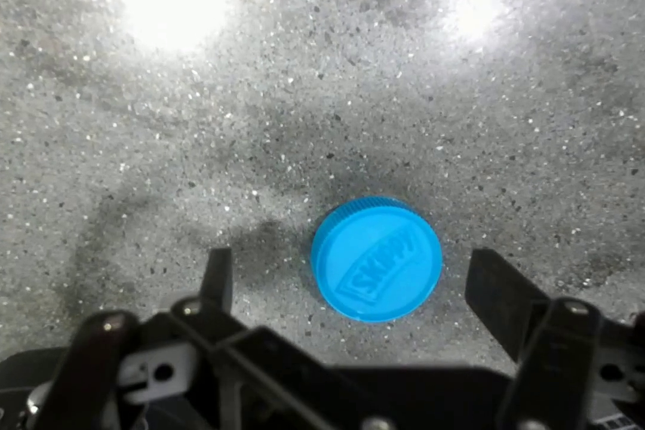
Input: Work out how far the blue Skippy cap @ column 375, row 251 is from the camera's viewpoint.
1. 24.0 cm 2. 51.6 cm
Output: 1
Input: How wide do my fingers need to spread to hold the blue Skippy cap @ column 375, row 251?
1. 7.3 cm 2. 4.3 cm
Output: 1
